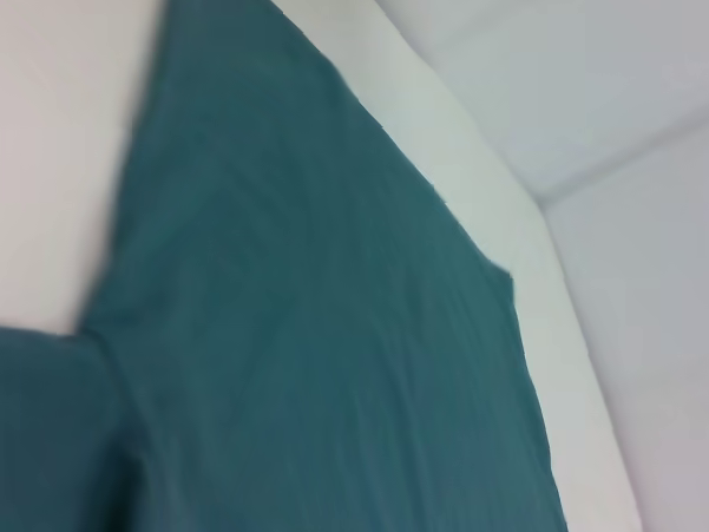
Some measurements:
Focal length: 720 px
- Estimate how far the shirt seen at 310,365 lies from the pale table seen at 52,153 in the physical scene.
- I get 0.181 meters.
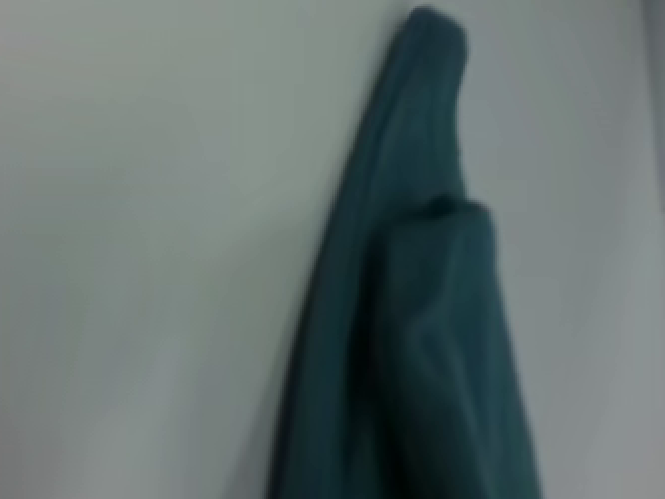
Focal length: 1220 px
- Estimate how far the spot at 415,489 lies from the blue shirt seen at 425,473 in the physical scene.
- I get 0.004 meters.
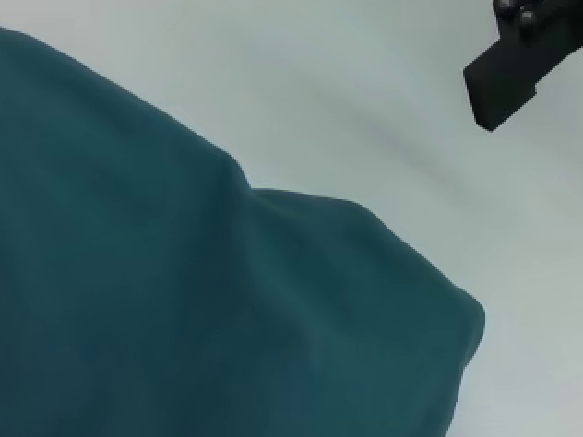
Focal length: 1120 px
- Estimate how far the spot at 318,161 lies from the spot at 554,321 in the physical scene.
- I get 0.112 meters.
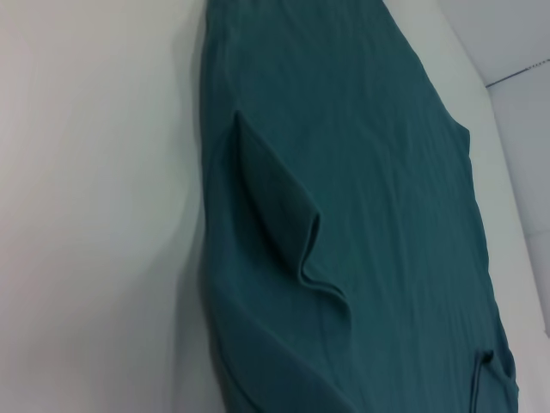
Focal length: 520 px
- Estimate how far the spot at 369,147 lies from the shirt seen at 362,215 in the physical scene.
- I get 0.087 meters.
